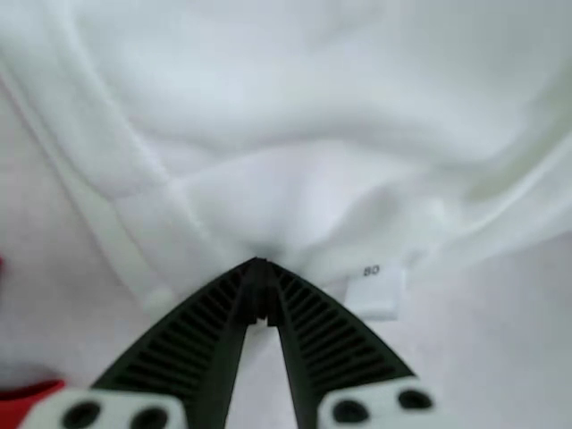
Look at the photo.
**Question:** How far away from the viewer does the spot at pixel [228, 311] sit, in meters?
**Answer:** 0.112 meters

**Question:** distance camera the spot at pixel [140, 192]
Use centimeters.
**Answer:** 11.8 centimeters

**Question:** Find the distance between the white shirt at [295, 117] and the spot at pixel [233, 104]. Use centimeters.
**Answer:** 1.6 centimeters

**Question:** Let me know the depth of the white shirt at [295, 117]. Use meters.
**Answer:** 0.103 meters

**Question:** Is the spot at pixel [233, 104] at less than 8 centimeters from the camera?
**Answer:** No

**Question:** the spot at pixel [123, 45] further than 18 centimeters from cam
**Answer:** No

